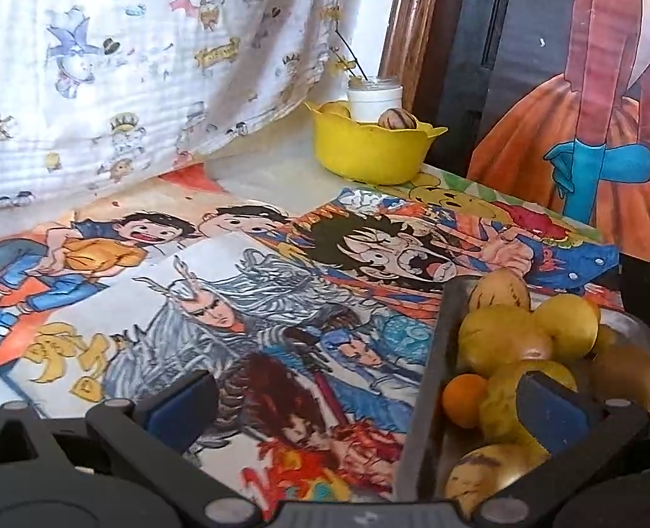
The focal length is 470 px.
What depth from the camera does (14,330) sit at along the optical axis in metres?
0.24

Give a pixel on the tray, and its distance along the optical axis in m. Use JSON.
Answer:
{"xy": [430, 379], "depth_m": 0.273}

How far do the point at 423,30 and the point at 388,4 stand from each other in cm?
8.1

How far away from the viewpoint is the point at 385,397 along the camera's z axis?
273 mm

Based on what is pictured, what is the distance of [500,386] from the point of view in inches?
8.14

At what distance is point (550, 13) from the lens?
80.0 centimetres

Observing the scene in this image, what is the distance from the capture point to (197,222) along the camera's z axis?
46.7 centimetres

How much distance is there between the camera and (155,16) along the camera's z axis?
358mm

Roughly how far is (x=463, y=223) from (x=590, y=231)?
29.7 cm

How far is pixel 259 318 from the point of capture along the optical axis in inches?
12.30

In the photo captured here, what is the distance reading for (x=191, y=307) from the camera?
0.981 ft

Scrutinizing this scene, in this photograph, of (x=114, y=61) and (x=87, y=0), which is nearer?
(x=87, y=0)

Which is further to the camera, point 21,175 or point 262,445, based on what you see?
point 21,175

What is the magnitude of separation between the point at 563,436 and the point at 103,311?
0.842ft

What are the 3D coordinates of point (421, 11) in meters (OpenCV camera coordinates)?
(0.160, -0.440, 0.716)

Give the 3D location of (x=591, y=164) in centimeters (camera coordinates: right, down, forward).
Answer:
(57.0, -21.6, 87.6)

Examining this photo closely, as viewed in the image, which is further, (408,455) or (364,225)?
(364,225)

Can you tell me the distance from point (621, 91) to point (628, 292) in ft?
1.53

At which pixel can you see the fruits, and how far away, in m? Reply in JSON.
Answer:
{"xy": [496, 341], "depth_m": 0.277}
